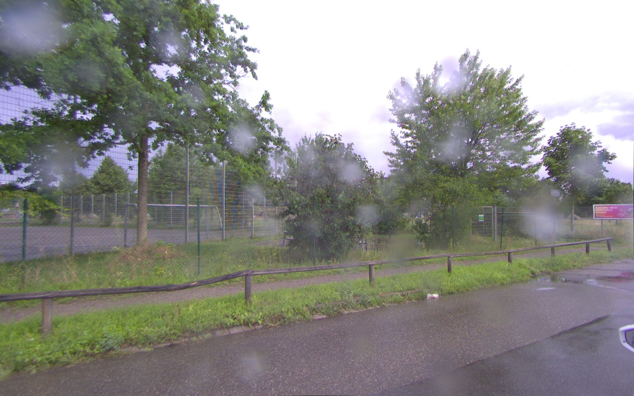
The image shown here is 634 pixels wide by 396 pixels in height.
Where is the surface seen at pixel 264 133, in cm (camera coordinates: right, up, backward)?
(-201, 236, -1195)

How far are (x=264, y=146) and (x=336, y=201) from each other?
4464 mm

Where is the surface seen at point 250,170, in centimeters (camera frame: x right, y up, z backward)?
(-233, 99, -1096)

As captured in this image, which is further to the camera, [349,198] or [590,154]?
[590,154]

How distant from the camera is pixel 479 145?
16.1 meters

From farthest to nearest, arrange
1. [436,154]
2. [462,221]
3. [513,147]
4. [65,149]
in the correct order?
[436,154] → [513,147] → [462,221] → [65,149]

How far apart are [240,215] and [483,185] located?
21.9 metres

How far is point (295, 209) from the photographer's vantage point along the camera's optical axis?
9.69 m

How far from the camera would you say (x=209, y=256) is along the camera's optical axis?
34.3 feet

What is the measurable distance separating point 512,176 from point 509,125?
324 cm

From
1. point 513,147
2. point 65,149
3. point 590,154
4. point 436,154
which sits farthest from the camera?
point 590,154

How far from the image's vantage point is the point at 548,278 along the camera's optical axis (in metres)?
9.46

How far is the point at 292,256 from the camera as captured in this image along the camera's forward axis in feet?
34.5

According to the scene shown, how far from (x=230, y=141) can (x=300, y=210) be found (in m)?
5.54

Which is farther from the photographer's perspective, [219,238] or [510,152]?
[219,238]

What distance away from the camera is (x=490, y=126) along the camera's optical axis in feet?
55.4

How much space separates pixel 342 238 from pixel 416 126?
9230 mm

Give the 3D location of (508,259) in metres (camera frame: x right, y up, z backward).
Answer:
(5.18, -1.57, -8.94)

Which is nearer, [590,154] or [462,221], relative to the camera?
[462,221]

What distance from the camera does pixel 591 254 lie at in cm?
1112

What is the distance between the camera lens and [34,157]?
27.1 feet

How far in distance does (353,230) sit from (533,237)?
11.7 metres

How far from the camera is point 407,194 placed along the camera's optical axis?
49.4 ft
